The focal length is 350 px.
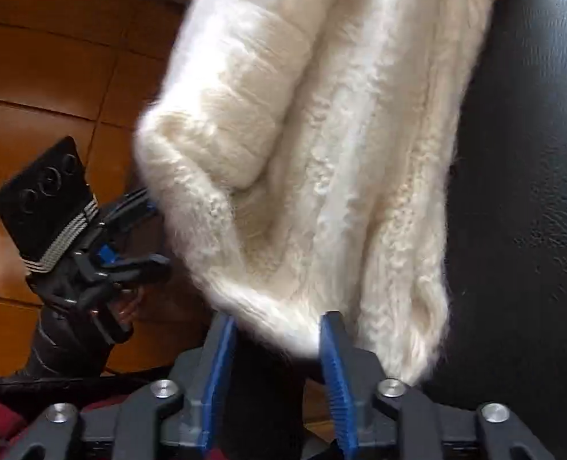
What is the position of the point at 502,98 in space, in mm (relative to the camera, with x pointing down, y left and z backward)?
(-53, -90, -117)

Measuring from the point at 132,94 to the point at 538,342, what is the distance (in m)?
1.639

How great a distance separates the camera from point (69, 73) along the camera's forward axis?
4.016 ft

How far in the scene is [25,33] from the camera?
109.0cm

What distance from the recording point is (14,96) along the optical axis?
1085 millimetres

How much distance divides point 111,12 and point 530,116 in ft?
6.044

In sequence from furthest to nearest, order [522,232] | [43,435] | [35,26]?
[35,26]
[522,232]
[43,435]

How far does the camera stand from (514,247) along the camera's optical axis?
0.350 feet

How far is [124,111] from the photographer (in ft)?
4.488

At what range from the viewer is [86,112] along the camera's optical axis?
50.08 inches

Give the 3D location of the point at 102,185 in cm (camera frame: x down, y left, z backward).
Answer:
(-18.3, 74.5, -130.9)

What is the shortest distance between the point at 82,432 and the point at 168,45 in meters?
1.792

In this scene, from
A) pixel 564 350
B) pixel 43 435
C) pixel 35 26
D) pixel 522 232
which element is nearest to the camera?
pixel 43 435

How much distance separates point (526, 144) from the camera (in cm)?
10.6

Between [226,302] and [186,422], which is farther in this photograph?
[226,302]

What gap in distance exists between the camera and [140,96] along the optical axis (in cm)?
141.4

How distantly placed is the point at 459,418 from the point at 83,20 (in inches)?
72.95

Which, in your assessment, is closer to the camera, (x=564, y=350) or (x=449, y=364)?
(x=564, y=350)

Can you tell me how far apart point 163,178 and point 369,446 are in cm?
11.1

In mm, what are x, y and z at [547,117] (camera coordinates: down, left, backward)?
(-41, -98, -98)

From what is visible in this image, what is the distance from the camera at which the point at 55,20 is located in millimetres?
1168

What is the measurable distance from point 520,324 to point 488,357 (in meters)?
0.017

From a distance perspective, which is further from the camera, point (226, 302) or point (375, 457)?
point (226, 302)
